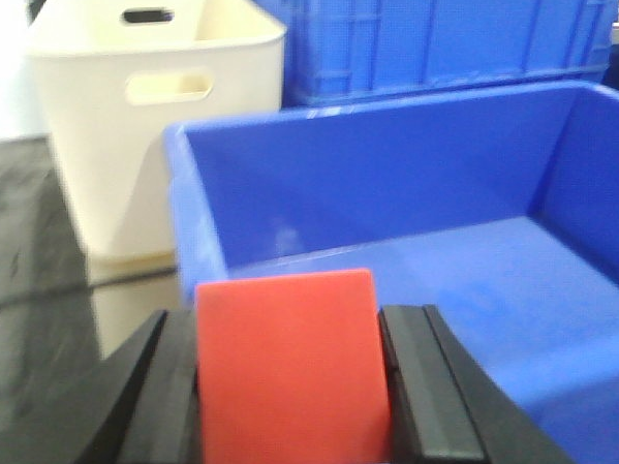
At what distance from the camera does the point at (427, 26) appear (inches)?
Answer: 21.3 in
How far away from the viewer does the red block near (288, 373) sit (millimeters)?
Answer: 94 mm
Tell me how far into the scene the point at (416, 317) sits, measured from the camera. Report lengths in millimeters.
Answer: 105 mm
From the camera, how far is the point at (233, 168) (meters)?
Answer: 0.484 m
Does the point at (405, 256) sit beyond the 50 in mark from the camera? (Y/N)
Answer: N
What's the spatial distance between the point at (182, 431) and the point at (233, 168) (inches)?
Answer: 16.6 in
